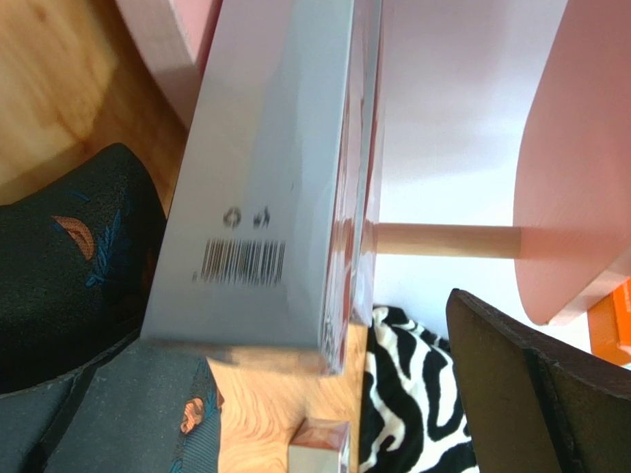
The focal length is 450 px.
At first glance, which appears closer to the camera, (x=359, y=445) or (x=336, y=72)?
(x=336, y=72)

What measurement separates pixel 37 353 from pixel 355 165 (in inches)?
3.57

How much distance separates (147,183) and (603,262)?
0.205 metres

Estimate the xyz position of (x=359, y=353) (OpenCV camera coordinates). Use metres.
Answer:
(0.075, 0.199, 0.754)

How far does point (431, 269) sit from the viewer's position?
2.472 feet

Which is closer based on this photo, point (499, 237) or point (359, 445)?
point (499, 237)

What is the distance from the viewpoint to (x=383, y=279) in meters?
0.813

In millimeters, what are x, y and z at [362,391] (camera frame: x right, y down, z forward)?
(87, 285, 809)

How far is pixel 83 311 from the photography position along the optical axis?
4.28 inches

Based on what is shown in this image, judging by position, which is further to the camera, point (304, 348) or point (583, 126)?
point (583, 126)

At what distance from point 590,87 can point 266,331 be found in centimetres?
23.8

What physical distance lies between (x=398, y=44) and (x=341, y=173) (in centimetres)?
33.4

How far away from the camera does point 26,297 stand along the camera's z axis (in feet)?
0.307

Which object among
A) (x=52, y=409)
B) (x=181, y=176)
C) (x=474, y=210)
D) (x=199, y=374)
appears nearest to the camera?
(x=52, y=409)

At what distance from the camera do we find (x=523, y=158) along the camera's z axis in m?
0.384

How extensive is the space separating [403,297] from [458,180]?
0.375 meters

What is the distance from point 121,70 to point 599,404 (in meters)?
0.146

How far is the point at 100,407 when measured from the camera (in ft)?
0.264

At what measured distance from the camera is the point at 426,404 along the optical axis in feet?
2.675

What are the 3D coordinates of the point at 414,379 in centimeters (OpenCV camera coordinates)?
(18.8, 27.1, 83.0)

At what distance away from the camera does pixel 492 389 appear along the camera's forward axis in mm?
106

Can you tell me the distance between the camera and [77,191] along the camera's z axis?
0.366ft

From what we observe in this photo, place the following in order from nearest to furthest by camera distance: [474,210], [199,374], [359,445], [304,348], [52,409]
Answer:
[52,409] < [304,348] < [199,374] < [474,210] < [359,445]
